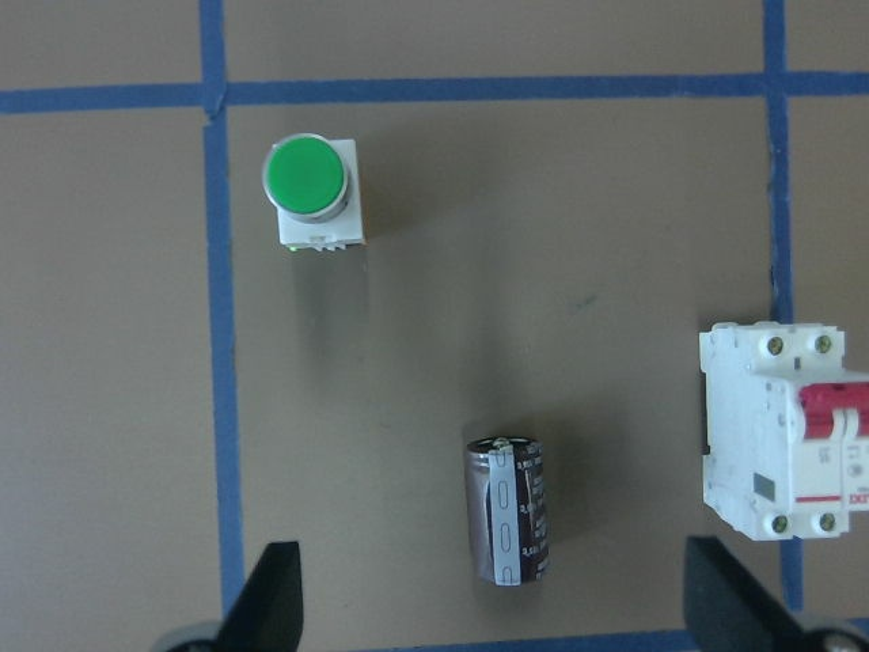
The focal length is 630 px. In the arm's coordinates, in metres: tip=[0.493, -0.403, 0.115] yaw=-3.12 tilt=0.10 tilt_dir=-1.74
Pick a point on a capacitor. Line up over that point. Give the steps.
Capacitor: pixel (508, 529)
Going straight down, the gripper lands at: (464, 466)
Error right in the image ≈ 0.017 m
Error up in the image ≈ -0.022 m
Image right, in the arm's axes = (cos(yaw), sin(yaw)) = (cos(-3.12), sin(-3.12)) = (-1.000, -0.022)
Image up, in the arm's axes = (-sin(yaw), cos(yaw)) = (0.022, -1.000)
Move = error right × image right + error up × image up = 0.017 × (-1.000, -0.022) + (-0.022) × (0.022, -1.000) = (-0.017, 0.022) m
Target = tip + move = (0.493, -0.403) + (-0.017, 0.022) = (0.476, -0.381) m
Length of the move = √((-0.017)² + 0.022²) = 0.028 m
Already lined up (within 0.02 m)? 0.028 ≥ 0.02, so no
